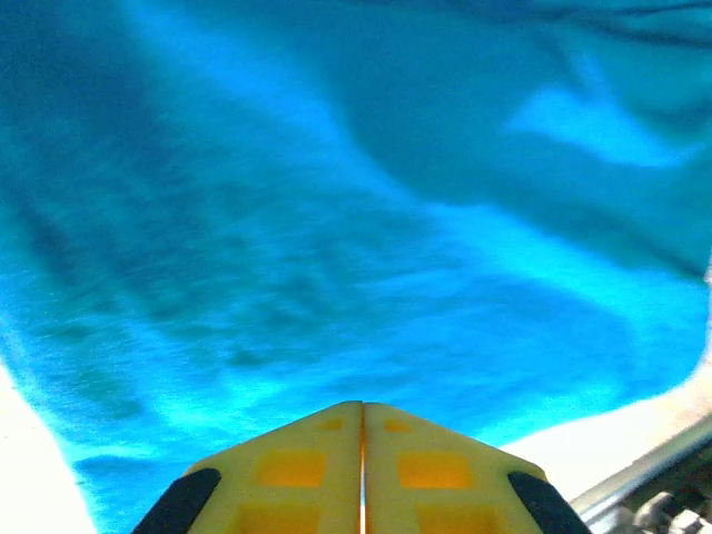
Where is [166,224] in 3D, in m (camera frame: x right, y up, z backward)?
(-0.047, 0.011, -0.107)

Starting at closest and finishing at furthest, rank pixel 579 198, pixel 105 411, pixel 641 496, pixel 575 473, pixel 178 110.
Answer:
pixel 178 110
pixel 105 411
pixel 579 198
pixel 575 473
pixel 641 496

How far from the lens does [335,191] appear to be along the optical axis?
0.11m

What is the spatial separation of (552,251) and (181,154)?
119 millimetres

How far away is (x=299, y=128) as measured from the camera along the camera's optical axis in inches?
4.07

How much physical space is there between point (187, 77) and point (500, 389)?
0.476 ft

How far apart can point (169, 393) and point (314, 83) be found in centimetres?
9.3

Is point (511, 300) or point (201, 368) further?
point (511, 300)

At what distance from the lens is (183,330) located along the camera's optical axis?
11.9cm

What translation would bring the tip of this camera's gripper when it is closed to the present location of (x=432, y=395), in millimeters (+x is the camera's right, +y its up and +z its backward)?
(26, -11, -60)

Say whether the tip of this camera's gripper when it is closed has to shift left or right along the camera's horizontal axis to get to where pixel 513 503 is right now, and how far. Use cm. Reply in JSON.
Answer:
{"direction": "right", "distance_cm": 1.9}

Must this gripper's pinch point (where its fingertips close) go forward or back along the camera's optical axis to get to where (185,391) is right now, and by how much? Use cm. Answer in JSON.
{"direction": "forward", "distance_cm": 3.2}

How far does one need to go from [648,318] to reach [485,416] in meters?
0.08

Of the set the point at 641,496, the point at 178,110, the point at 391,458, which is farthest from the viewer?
the point at 641,496

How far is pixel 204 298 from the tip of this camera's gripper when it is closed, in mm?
56

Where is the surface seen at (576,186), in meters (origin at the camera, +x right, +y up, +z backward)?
(0.072, 0.026, -0.140)

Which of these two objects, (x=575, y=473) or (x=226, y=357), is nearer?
(x=226, y=357)

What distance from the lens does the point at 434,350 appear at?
5.74 inches

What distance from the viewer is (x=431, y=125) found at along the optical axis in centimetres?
11.6

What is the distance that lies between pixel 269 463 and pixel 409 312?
3.04 inches

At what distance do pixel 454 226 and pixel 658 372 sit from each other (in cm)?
13.5

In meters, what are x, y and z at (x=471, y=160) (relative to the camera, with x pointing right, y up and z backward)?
(0.033, 0.030, -0.124)

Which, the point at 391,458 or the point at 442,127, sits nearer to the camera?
the point at 391,458

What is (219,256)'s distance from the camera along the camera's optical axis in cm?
11.5

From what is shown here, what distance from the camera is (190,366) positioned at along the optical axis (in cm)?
12.4

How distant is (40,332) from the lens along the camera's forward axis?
0.345 ft

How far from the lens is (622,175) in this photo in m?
0.14
